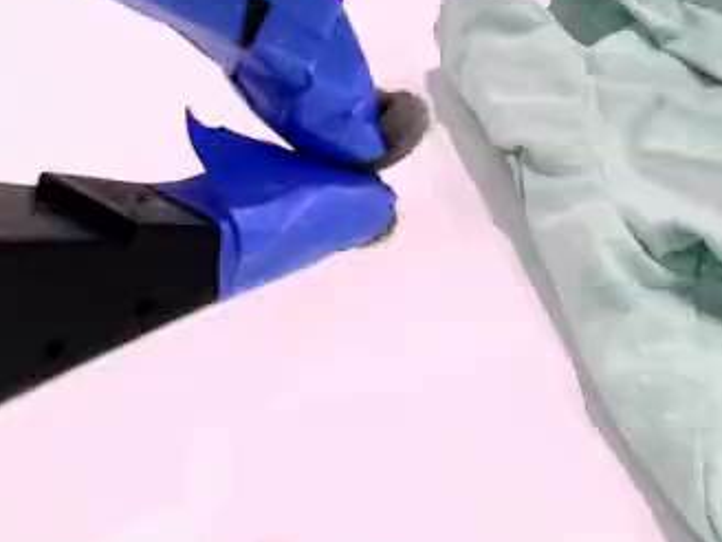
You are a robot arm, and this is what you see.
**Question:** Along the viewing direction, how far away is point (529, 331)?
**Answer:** Relative to the camera, point (529, 331) sits at a depth of 19 centimeters.

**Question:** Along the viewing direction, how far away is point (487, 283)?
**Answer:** Relative to the camera, point (487, 283) sits at a depth of 20 centimeters.

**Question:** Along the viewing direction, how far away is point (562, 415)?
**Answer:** Relative to the camera, point (562, 415) sits at a depth of 17 centimeters.

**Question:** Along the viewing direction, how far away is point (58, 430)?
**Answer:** Relative to the camera, point (58, 430) sits at a depth of 18 centimeters.

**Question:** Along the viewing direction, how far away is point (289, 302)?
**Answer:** Relative to the camera, point (289, 302) sits at a depth of 20 centimeters.

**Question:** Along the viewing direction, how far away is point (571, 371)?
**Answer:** Relative to the camera, point (571, 371) sits at a depth of 18 centimeters.

